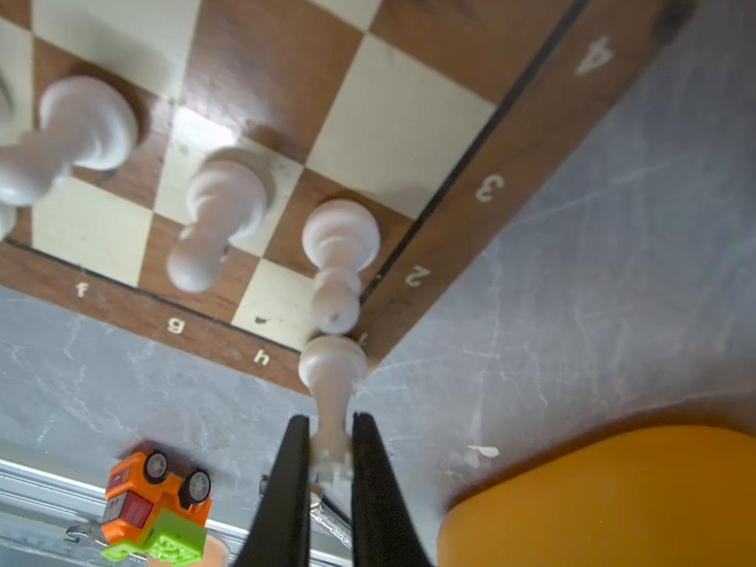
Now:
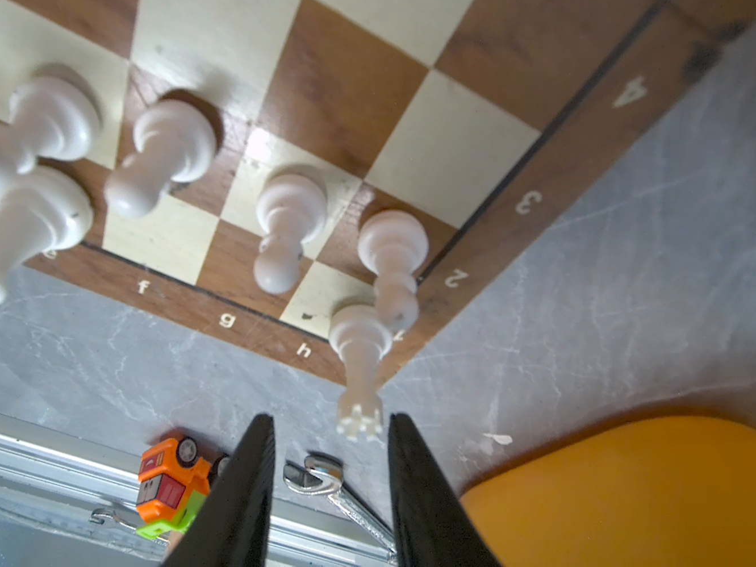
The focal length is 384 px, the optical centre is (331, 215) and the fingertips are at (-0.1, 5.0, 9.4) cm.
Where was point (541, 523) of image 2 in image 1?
[528, 544]
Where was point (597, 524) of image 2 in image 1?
[588, 546]
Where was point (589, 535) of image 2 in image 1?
[579, 558]
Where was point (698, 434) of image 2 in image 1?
[696, 446]
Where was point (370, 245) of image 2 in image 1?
[314, 239]
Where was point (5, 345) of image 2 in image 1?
out of view
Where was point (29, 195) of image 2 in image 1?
out of view
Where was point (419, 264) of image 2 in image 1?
[371, 260]
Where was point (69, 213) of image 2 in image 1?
out of view
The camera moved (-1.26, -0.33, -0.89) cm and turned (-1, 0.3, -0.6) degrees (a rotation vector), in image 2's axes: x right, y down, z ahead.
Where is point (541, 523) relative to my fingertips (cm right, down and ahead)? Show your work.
In image 1: (528, 544)
Lens distortion: small
Without the rotation = (528, 544) rotated by (1, -0.3, 0.6) degrees = (519, 534)
Parallax in x = 519 − 541 = -22 px
Pixels from centre = 519 − 331 = 188 px
Depth = (focal length × move right − pixels from centre × move ahead) / parallax = (384 × (-1.26) − 188 × (-0.89)) / (-22) = (-483.84 − (-167.32)) / (-22) = -316.52 / (-22) = 14.4 cm
Right of the camera ≈ 7.9 cm
Down from the camera ≈ 10.9 cm
Offset = (right, down, depth) − fingertips = (7.9, 10.9, 14.4) − (-0.1, 5.0, 9.4) = (8.0, 5.9, 5.0) cm
Would the fingertips close on that exact spot? no
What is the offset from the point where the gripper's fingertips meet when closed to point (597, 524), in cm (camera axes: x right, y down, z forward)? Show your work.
In image 1: (588, 546)
Lens distortion: small
Without the rotation = (588, 546) rotated by (1, -0.3, 0.6) degrees = (578, 536)
Parallax in x = 578 − 597 = -19 px
Pixels from centre = 578 − 331 = 247 px
Depth = (focal length × move right − pixels from centre × move ahead) / parallax = (384 × (-1.26) − 247 × (-0.89)) / (-19) = (-483.84 − (-219.83)) / (-19) = -264.01 / (-19) = 13.9 cm
Right of the camera ≈ 9.7 cm
Down from the camera ≈ 10.5 cm
Offset = (right, down, depth) − fingertips = (9.7, 10.5, 13.9) − (-0.1, 5.0, 9.4) = (9.8, 5.5, 4.5) cm
Would the fingertips close on that exact spot? no
